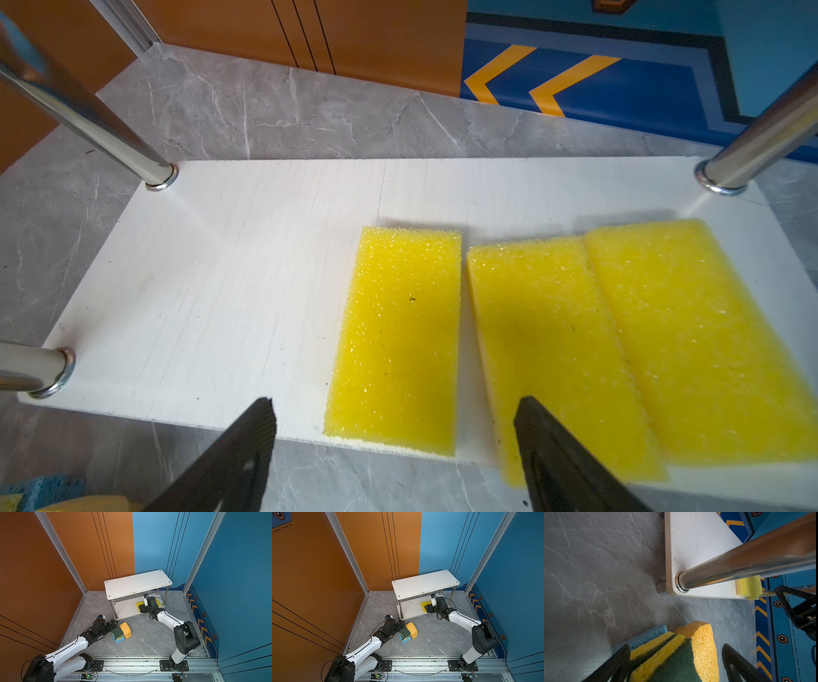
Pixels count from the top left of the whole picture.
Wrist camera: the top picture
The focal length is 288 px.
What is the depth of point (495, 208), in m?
0.216
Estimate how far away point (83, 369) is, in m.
0.195
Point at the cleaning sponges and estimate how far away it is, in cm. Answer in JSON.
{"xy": [398, 337], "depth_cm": 16.1}
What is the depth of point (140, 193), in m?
0.264
